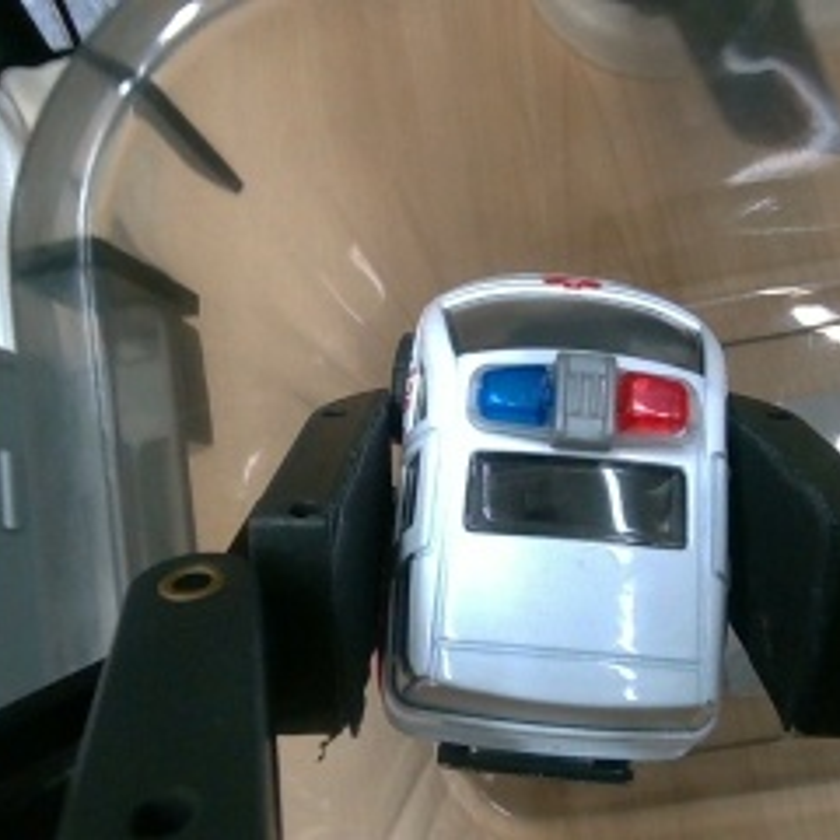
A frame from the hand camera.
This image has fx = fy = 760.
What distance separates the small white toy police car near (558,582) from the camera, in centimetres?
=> 8.3 centimetres
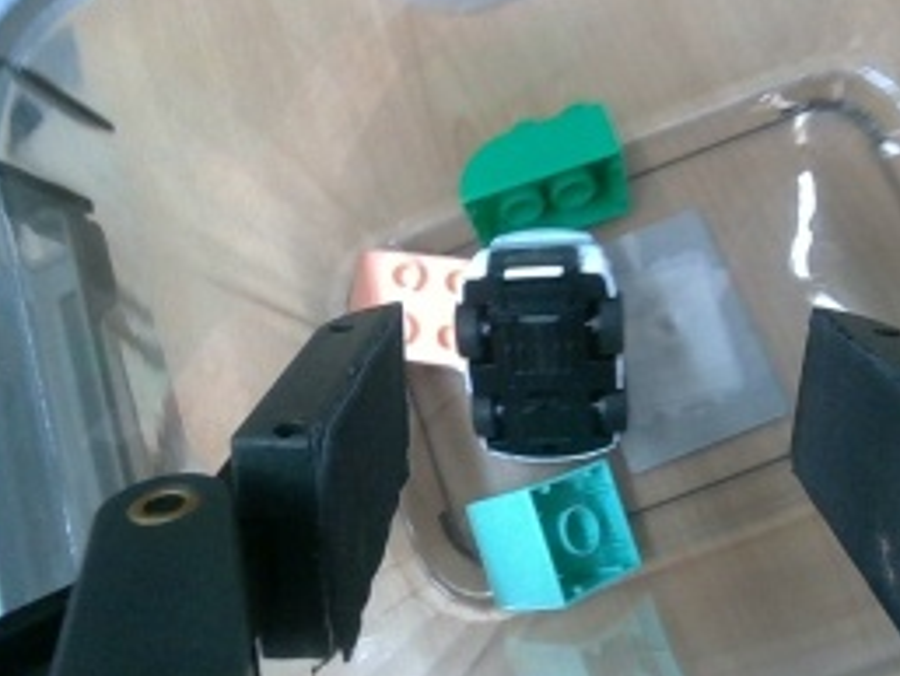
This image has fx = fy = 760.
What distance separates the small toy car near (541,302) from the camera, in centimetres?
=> 19.3 centimetres
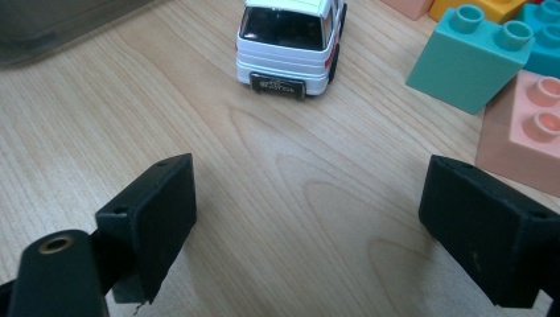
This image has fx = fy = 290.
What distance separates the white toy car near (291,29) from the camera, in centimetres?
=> 10.2 centimetres
